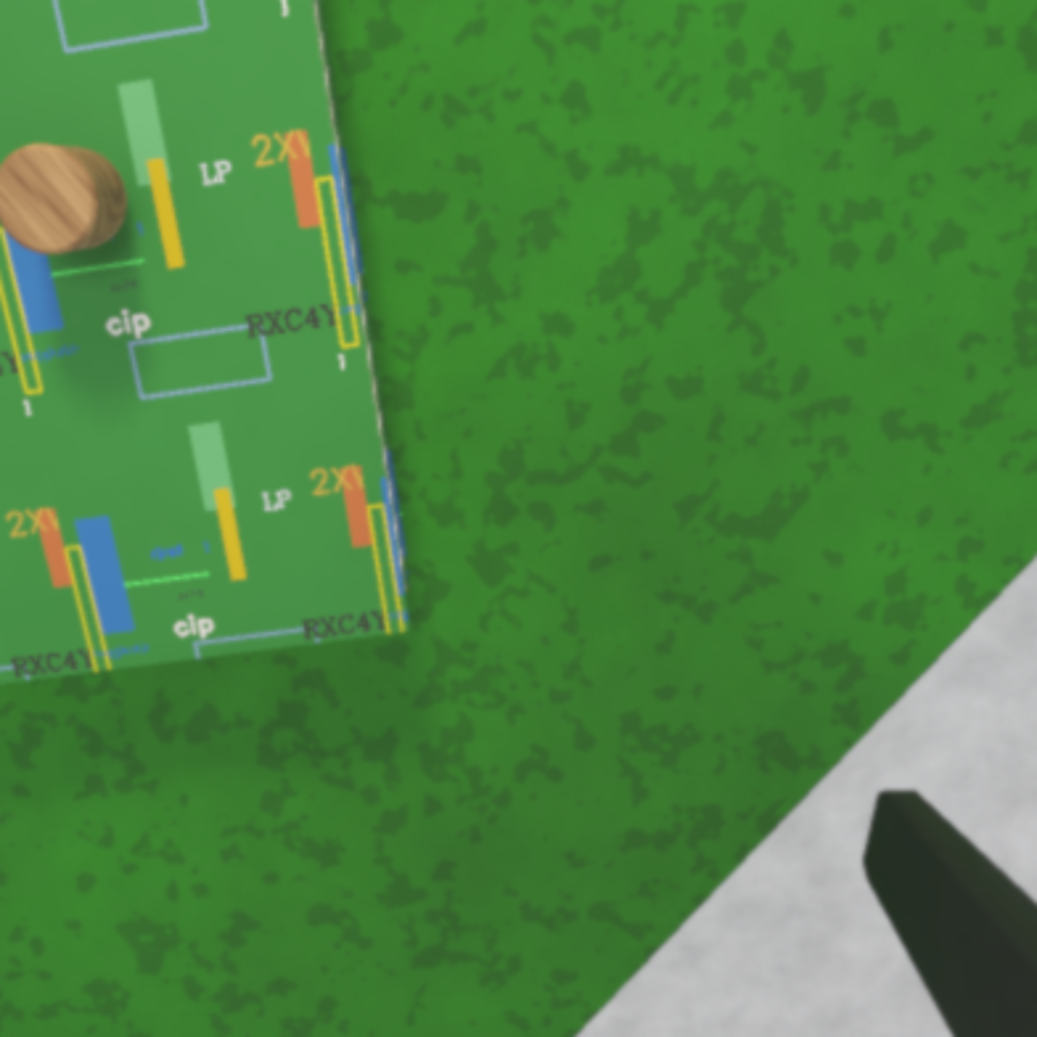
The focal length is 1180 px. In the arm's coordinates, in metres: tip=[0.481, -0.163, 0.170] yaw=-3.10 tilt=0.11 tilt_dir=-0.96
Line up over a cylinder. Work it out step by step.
Cylinder: at (59, 199)
Spot straight below the gripper: (400, 402)
Offset right in the image ≈ -0.074 m
Offset up in the image ≈ 0.054 m
Image right, in the arm's axes = (cos(yaw), sin(yaw)) = (cos(-3.10), sin(-3.10)) = (-0.999, -0.042)
Image up, in the arm's axes = (-sin(yaw), cos(yaw)) = (0.042, -0.999)
Move = offset right · image right + offset up · image up = -0.074 · (-0.999, -0.042) + 0.054 · (0.042, -0.999) = (0.076, -0.051) m
Goal = tip + move = (0.481, -0.163) + (0.076, -0.051) = (0.557, -0.214) m
Length of the move = √(0.076² + (-0.051)²) = 0.092 m
Lined up before moving (within 0.02 m)? 0.092 ≥ 0.02, so no
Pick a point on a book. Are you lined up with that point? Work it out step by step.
Book: at (93, 379)
Spot straight below the gripper: (400, 402)
Offset right in the image ≈ -0.077 m
Offset up in the image ≈ 0.010 m
Image right, in the arm's axes = (cos(yaw), sin(yaw)) = (cos(-3.10), sin(-3.10)) = (-0.999, -0.042)
Image up, in the arm's axes = (-sin(yaw), cos(yaw)) = (0.042, -0.999)
Move = offset right · image right + offset up · image up = -0.077 · (-0.999, -0.042) + 0.010 · (0.042, -0.999) = (0.077, -0.007) m
Goal = tip + move = (0.481, -0.163) + (0.077, -0.007) = (0.558, -0.170) m
Length of the move = √(0.077² + (-0.007)²) = 0.077 m
Lined up (within 0.02 m)? 0.077 ≥ 0.02, so no
